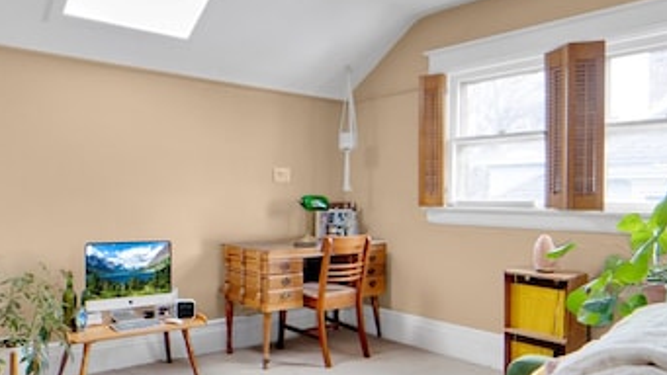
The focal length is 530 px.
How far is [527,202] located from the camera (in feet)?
12.8

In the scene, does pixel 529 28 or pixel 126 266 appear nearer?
pixel 126 266

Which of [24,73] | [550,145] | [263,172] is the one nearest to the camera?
[24,73]

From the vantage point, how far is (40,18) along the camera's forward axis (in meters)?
2.87

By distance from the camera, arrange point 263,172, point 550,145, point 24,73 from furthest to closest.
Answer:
point 263,172 > point 550,145 > point 24,73

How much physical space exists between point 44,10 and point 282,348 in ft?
9.47

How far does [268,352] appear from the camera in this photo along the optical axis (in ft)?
12.3

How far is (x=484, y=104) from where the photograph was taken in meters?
4.18

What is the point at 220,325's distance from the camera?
13.1 ft

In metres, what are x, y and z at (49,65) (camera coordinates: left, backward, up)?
(1.82, -3.12, 0.79)

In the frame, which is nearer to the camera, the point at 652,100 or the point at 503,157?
the point at 652,100

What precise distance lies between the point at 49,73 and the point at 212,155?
131 centimetres

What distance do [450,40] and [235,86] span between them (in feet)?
5.47

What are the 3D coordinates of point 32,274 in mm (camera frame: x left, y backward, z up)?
(1877, -2989, -543)

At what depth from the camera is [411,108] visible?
14.5 feet

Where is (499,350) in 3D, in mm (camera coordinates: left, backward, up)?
(-1097, -3849, -1126)

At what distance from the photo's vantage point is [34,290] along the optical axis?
2.97m

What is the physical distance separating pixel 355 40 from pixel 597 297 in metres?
2.53

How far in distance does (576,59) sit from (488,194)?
3.57 ft

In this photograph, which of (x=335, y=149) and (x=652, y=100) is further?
(x=335, y=149)

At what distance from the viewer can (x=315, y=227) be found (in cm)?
463

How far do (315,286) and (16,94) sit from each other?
2414 millimetres

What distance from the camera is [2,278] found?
2.90 m
